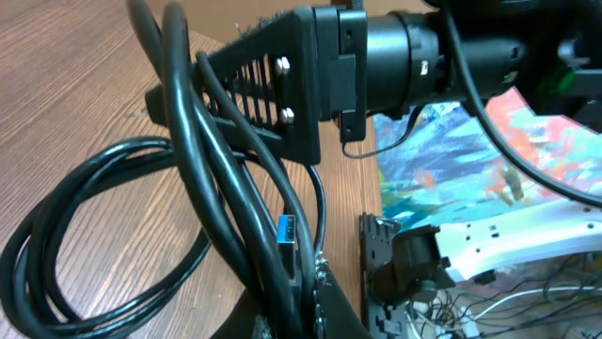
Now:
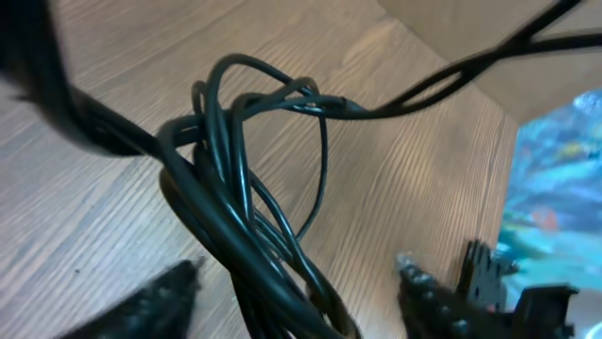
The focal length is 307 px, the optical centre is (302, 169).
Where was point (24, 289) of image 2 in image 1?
out of view
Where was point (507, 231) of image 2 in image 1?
[404, 198]
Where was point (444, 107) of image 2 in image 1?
hidden
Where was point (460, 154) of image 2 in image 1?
[332, 149]
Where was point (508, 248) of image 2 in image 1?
[411, 212]
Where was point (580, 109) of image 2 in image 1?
hidden
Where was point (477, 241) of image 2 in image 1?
[364, 214]
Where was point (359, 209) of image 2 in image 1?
hidden
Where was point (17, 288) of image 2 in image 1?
out of view
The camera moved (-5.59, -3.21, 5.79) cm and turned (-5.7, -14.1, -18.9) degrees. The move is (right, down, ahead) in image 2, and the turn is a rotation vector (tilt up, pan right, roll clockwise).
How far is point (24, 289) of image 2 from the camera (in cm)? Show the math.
Same point in image 1: out of view, so can't triangulate
Estimated depth ≈ 28.7 cm
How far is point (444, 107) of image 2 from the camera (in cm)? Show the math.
Same point in image 1: hidden, so can't triangulate
Estimated depth ≈ 65.4 cm
